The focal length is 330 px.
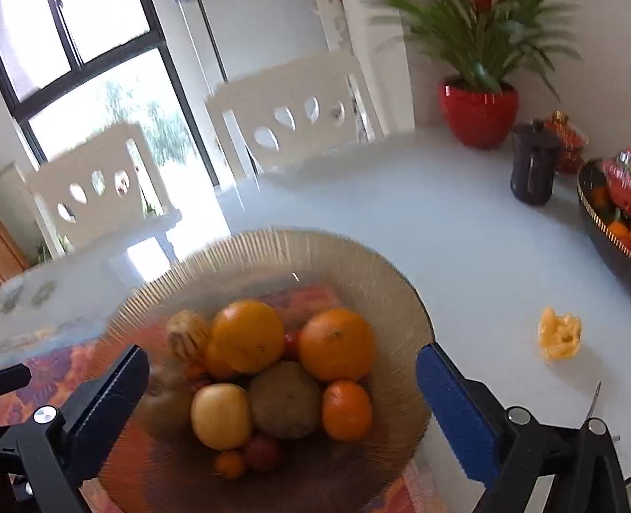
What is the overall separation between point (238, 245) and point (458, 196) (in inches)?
12.55

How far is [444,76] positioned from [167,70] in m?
1.511

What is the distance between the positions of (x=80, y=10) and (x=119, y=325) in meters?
1.880

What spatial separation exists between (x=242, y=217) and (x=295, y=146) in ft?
0.906

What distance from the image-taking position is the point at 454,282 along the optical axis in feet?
1.070

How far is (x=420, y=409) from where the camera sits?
17.7cm

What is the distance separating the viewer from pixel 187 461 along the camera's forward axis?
216mm

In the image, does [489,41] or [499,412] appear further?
[489,41]

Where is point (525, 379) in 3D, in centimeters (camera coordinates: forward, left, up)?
(22.9, -18.6, -10.5)

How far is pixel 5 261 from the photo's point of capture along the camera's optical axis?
1230mm

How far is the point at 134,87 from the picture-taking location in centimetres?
143.2

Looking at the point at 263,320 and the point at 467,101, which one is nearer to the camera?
the point at 263,320

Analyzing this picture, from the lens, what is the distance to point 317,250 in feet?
0.992

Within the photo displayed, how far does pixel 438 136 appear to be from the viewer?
588 millimetres

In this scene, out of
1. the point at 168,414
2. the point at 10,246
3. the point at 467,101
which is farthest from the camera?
the point at 10,246

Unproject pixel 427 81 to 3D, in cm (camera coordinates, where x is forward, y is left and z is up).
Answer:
(57.1, -23.6, 34.9)

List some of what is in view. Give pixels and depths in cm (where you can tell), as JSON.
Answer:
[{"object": "red pot", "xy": [479, 112], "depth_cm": 46.8}, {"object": "ribbed glass dish", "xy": [268, 504]}, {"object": "dark bowl", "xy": [623, 254]}, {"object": "fruits", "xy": [279, 371], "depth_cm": 22.8}, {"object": "dark jar", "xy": [534, 165], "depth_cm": 33.6}, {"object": "round white table", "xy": [384, 192], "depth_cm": 47.5}]

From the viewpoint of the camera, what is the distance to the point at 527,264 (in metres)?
0.321
